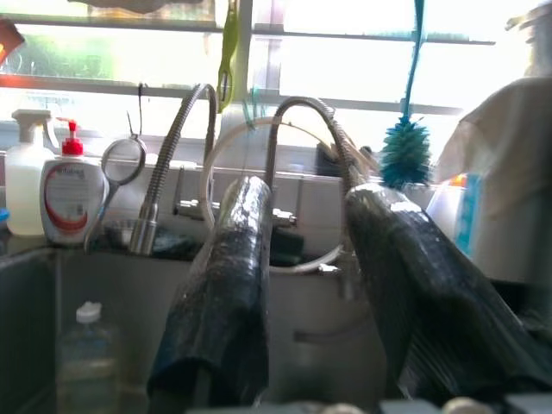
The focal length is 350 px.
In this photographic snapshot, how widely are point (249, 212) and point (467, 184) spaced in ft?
1.605

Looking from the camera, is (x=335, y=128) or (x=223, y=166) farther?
(x=223, y=166)

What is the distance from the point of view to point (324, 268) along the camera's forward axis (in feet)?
1.619

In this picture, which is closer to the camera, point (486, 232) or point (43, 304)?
point (486, 232)

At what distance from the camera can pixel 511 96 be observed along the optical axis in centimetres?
39.8

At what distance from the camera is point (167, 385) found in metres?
0.062

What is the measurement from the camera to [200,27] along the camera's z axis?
0.608 metres

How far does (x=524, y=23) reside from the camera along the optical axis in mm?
442

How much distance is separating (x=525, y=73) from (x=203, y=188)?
1.433 feet

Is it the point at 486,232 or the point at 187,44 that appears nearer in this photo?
the point at 486,232

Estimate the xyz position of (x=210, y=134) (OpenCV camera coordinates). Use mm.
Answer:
(-90, -92, 464)

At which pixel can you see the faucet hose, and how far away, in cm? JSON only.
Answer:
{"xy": [161, 163], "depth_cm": 34.8}

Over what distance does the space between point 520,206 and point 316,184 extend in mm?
268

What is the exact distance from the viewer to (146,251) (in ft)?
1.156

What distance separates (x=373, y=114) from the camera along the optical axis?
2.056 ft

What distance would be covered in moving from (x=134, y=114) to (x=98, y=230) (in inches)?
9.01

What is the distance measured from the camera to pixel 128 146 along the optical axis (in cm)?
59.8

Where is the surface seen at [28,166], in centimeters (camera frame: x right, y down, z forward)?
(-40.4, -5.7, 55.2)
